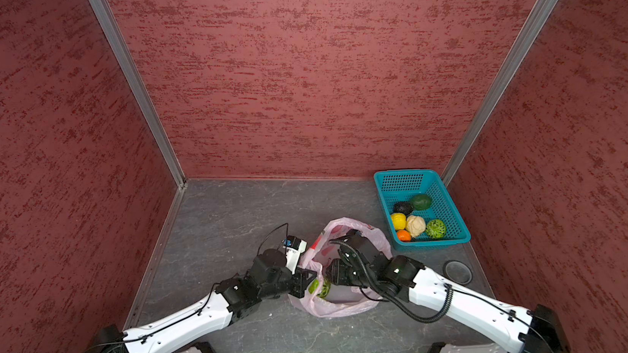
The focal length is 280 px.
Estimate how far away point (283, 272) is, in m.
0.605
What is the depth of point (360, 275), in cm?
64.5
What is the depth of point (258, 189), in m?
1.210
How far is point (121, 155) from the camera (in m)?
0.863
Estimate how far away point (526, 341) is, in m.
0.409
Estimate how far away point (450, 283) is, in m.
0.508
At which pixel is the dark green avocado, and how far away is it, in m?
(421, 201), 1.095 m
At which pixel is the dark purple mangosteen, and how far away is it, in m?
(402, 207), 1.083 m
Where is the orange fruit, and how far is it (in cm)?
(402, 234), 99.2 cm
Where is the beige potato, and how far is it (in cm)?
(416, 225), 101.7 cm
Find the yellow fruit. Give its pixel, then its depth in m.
(399, 220), 1.028 m
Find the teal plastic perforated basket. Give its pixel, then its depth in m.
(419, 209), 1.114 m
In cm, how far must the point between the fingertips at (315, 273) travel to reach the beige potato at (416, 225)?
47.1
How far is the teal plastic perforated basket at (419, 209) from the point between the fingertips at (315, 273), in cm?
58.4
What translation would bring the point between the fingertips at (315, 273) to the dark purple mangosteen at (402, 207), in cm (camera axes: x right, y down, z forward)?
35.7, -18.3, 31.1
